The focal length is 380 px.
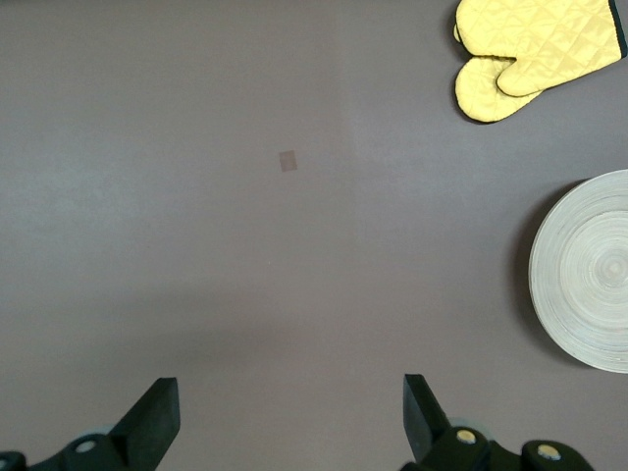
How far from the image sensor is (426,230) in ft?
1.915

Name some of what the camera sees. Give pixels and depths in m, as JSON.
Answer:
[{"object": "table", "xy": [287, 417], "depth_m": 0.598}]

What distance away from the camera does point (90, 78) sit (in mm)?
570

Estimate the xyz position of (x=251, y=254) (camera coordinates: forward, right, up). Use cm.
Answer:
(58.4, -10.0, -2.3)

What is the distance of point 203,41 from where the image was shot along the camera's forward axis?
1.864 feet

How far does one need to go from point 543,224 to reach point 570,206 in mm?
48

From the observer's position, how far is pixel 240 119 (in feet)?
1.884

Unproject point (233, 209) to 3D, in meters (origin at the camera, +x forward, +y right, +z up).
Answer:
(0.581, -0.128, 0.046)

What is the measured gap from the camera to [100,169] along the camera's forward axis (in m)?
0.578

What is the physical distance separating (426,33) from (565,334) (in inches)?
19.52

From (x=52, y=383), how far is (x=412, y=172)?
25.69 inches

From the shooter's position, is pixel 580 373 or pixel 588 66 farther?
pixel 580 373

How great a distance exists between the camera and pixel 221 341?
1.940ft

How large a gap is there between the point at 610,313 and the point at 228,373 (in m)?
0.596

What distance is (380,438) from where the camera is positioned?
60.1 centimetres

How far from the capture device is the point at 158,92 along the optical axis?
1.876 feet
